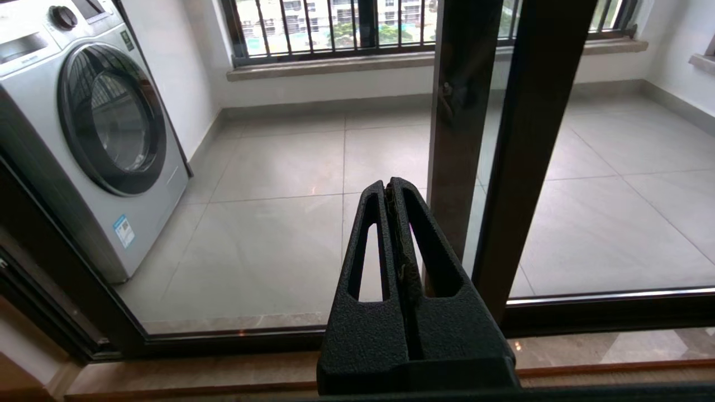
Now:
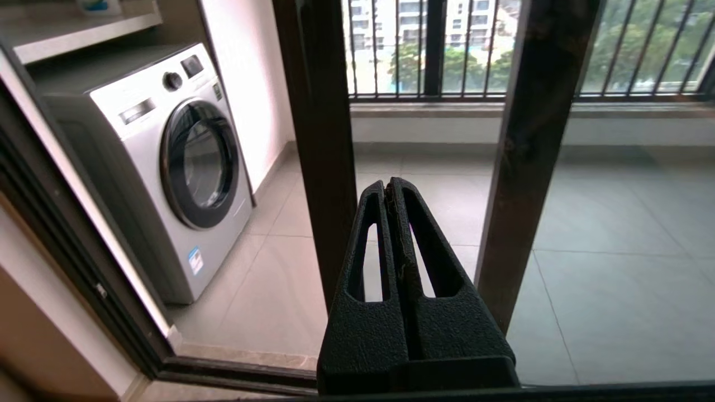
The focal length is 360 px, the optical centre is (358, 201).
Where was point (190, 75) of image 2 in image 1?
[86, 15]
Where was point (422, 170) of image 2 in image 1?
[367, 124]
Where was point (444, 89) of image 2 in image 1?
[381, 40]
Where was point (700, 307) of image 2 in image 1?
[633, 217]
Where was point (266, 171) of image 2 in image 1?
[201, 138]
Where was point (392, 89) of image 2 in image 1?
[328, 44]
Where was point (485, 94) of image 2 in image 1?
[421, 42]
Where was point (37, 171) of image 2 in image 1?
out of view
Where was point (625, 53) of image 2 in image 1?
out of view
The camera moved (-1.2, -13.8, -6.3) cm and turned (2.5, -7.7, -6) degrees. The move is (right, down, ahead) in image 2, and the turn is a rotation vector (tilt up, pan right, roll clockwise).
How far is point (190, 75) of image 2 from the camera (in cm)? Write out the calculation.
Same point in image 1: (86, 15)
Lens distortion: small
Corrected for the turn = (86, 15) rotated by (-2.5, 7.7, 6) degrees = (177, 26)
Shift in y = 26 - 75 = -49 px
Pixels from centre = 26 - 201 = -175 px
Depth = (focal length · move down - pixels from centre · move ahead) / shift = (360 · (-13.8) - (-175) · (-6.3)) / (-49) = (-4968 - 1102.5) / (-49) = -6070.5 / (-49) = 123.9 cm
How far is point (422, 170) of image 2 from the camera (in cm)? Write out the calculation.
Same point in image 1: (367, 124)
Lens distortion: small
Corrected for the turn = (367, 124) rotated by (-2.5, 7.7, 6) degrees = (423, 143)
Shift in y = 143 - 170 = -27 px
Pixels from centre = 143 - 201 = -58 px
Depth = (focal length · move down - pixels from centre · move ahead) / shift = (360 · (-13.8) - (-58) · (-6.3)) / (-27) = (-4968 - 365.4) / (-27) = -5333.4 / (-27) = 197.5 cm
